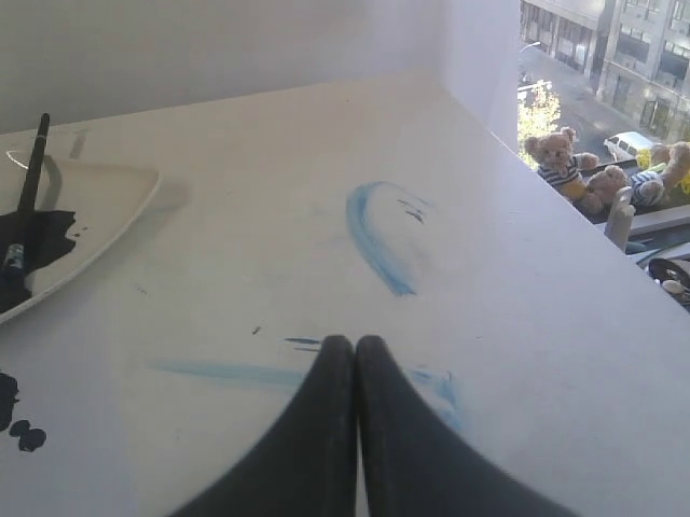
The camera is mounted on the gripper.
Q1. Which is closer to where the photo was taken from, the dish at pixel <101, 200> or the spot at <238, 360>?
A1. Closer: the spot at <238, 360>

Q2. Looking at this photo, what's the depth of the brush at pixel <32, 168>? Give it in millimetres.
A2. Approximately 539 mm.

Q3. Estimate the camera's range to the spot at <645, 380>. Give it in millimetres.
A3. About 293 mm from the camera.

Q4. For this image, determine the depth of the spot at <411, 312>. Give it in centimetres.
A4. Estimated at 34.8 cm.

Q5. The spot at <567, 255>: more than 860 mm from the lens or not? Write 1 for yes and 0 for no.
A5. 0

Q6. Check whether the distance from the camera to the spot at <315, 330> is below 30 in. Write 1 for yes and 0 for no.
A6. 1

